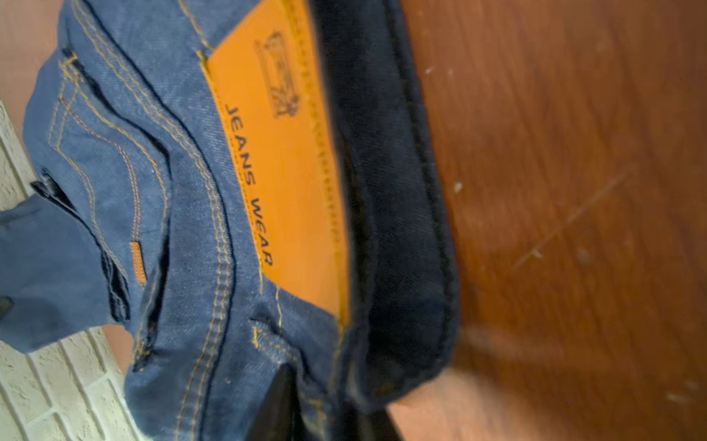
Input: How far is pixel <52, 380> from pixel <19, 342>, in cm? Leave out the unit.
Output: 24.8
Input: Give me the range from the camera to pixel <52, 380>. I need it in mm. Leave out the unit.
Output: 510
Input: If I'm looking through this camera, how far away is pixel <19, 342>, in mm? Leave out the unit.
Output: 356
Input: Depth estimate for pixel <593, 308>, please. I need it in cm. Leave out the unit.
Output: 6.3
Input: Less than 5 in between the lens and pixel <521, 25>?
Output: yes
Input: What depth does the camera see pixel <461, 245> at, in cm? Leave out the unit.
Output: 7.0
